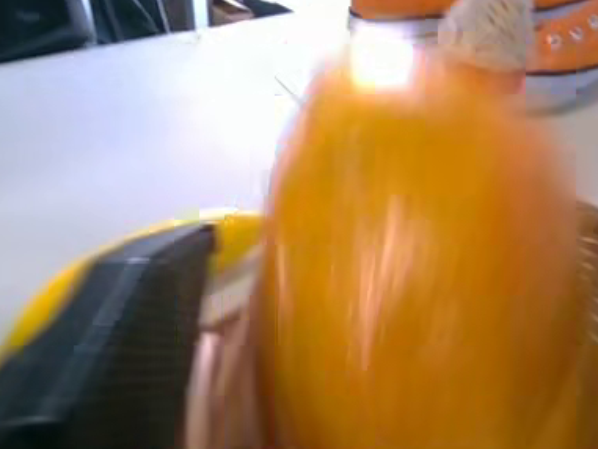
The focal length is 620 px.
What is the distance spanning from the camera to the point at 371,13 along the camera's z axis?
1.910ft

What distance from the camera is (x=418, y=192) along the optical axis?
0.083m

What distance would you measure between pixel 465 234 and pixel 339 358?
0.023 m

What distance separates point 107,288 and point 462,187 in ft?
0.154

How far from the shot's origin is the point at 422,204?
82 mm

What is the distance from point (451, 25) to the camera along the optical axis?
9.02 inches

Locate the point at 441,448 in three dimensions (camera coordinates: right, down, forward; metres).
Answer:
(0.017, 0.027, 0.074)

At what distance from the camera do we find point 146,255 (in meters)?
0.081

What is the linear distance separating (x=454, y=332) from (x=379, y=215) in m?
0.018

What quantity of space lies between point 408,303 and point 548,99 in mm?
415

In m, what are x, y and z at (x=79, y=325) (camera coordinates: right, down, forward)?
(-0.023, 0.011, 0.068)

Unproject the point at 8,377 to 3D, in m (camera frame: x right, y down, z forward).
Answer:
(-0.029, 0.015, 0.065)

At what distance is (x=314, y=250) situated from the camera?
0.285ft

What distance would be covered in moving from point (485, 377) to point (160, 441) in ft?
0.134

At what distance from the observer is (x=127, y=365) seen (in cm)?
6.9

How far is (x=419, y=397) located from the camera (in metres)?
0.076

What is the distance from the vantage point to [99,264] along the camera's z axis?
0.260ft
